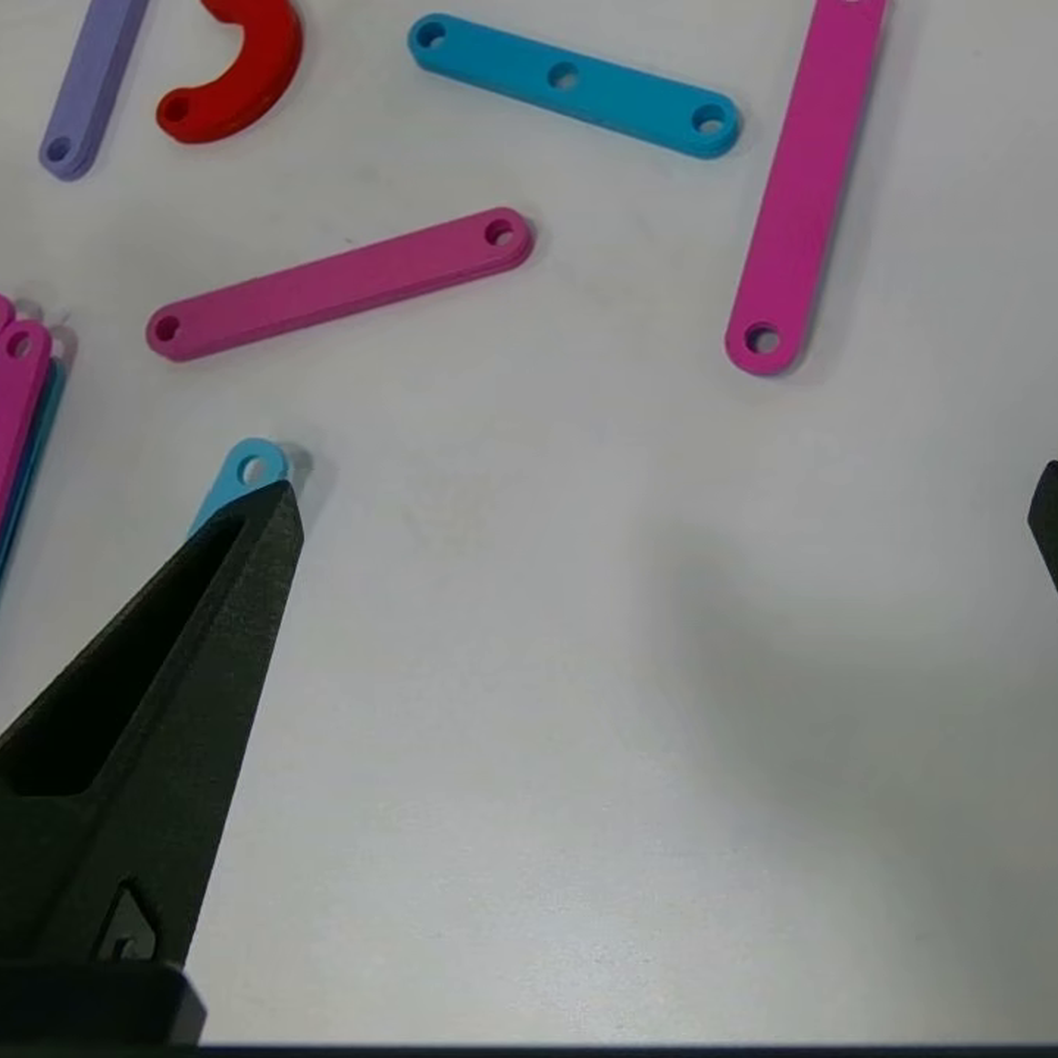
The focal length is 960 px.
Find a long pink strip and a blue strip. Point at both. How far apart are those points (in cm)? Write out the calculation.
Long pink strip: pixel (779, 284), depth ≈ 25.7 cm
Blue strip: pixel (675, 115), depth ≈ 28.3 cm
Gap in the image plane ≈ 6.3 cm
Depth gap = 28.3 - 25.7 = 2.6 cm
Distance = √(gap in the image plane² + depth gap²) = √(6.3² + 2.6²) = 6.8 cm
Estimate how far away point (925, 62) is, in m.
0.278
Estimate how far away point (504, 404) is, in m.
0.279
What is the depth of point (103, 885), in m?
0.074
